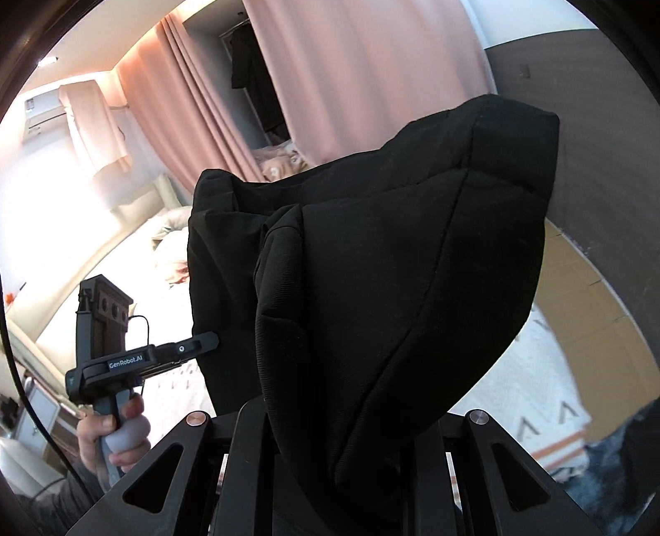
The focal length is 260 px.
Depth reading at pixel (204, 149)?
a) 76 cm b) 166 cm
b
How much distance separates the camera from pixel (396, 67)?
a) 182 cm b) 121 cm
b
In this picture, how far from the camera is pixel (319, 102)?
a) 141 cm b) 261 cm c) 481 cm
a
how far behind pixel (207, 366), depth-wise, is pixel (239, 137)?
a) 141 cm b) 292 cm
a
Does pixel (289, 429) appear closer to the camera than pixel (306, 112) in this picture?
a) Yes b) No
a
Distance between pixel (289, 429) and pixel (239, 137) please
a) 134 cm b) 193 cm c) 280 cm d) 404 cm
b
Kindly provide the distance between pixel (319, 102) and pixel (204, 149).
a) 48 cm b) 24 cm c) 94 cm d) 185 cm
c
